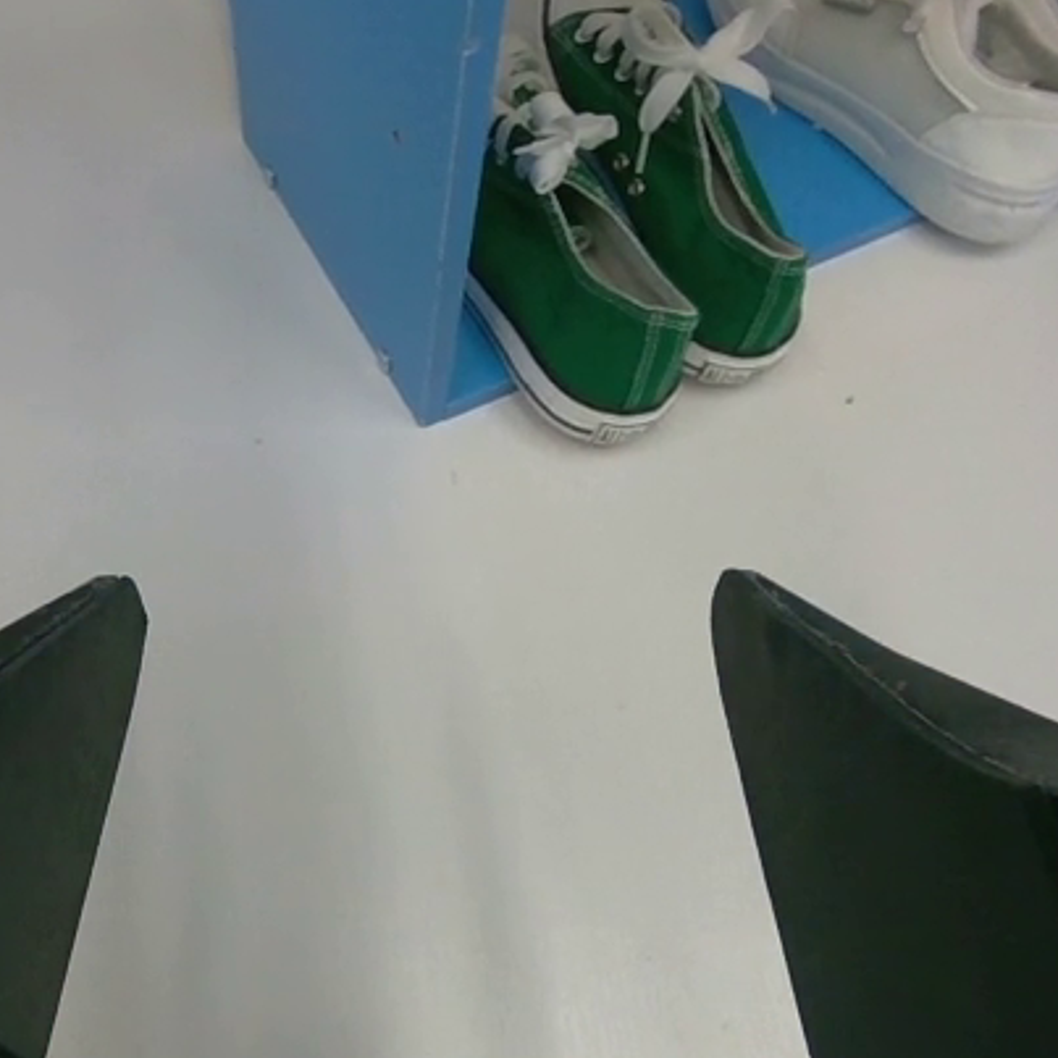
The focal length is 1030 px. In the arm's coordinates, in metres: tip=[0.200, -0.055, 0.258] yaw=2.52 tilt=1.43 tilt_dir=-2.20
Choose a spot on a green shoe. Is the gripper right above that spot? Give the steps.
Green shoe: pixel (686, 206)
Where the gripper would land: (379, 898)
Gap right in the image: about 0.123 m
Gap up in the image: about 0.270 m
Image right, in the arm's axes = (cos(yaw), sin(yaw)) = (cos(2.52), sin(2.52)) = (-0.813, 0.582)
Image up, in the arm's axes = (-sin(yaw), cos(yaw)) = (-0.582, -0.813)
Move = gap right * image right + gap up * image up = 0.123 * (-0.813, 0.582) + 0.270 * (-0.582, -0.813) = (-0.257, -0.148) m
New position = tip + move = (0.200, -0.055) + (-0.257, -0.148) = (-0.057, -0.203) m
Length of the move = sqrt((-0.257)^2 + (-0.148)^2) = 0.297 m
Lined up (within 0.02 m)? 0.297 >= 0.02, so no
